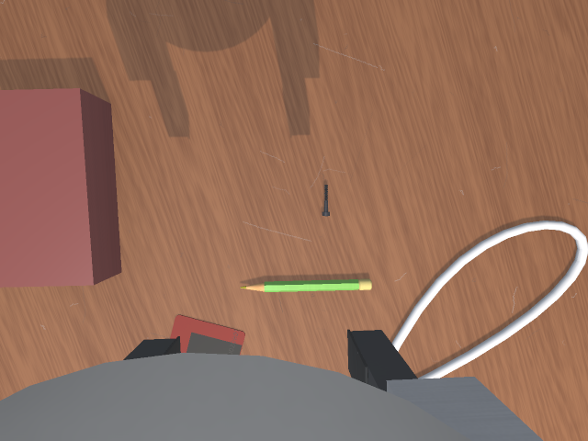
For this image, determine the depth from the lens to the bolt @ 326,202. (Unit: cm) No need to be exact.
Roughly 24 cm.
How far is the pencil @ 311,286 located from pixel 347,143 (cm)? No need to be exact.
Roughly 11 cm.
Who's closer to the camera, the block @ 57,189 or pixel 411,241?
The block @ 57,189.
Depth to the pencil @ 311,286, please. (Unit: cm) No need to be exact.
Roughly 24 cm.
